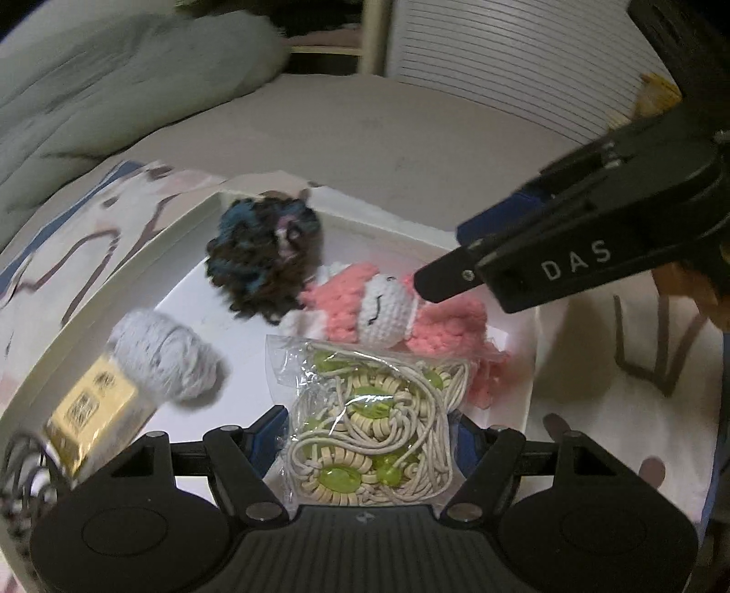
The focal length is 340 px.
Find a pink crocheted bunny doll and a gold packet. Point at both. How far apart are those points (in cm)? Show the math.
Pink crocheted bunny doll: at (388, 306), depth ≈ 19.5 cm
Gold packet: at (91, 411), depth ≈ 15.2 cm
Offset in the image plane ≈ 18.8 cm
Depth offset = 19.5 - 15.2 = 4.3 cm
Total distance = sqrt(offset in the image plane^2 + depth offset^2) = sqrt(18.8^2 + 4.3^2) = 19.3 cm
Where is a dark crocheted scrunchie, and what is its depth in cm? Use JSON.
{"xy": [267, 256], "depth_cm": 21.3}
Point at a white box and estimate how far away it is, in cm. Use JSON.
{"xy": [192, 215], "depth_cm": 24.7}
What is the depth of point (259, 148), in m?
0.454
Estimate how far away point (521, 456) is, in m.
0.085
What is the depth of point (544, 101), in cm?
66.8
